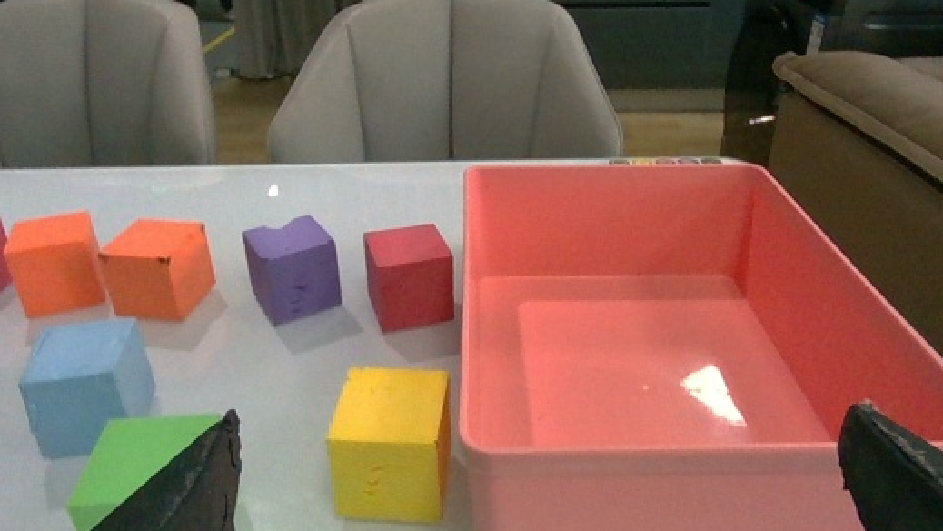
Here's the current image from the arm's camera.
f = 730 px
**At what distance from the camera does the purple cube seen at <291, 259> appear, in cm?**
Around 56.1 cm.

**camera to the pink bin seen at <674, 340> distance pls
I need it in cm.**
Its depth is about 55.7 cm.

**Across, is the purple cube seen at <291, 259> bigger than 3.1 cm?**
Yes.

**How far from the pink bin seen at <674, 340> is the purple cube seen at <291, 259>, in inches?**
Somewhere around 11.9 in.

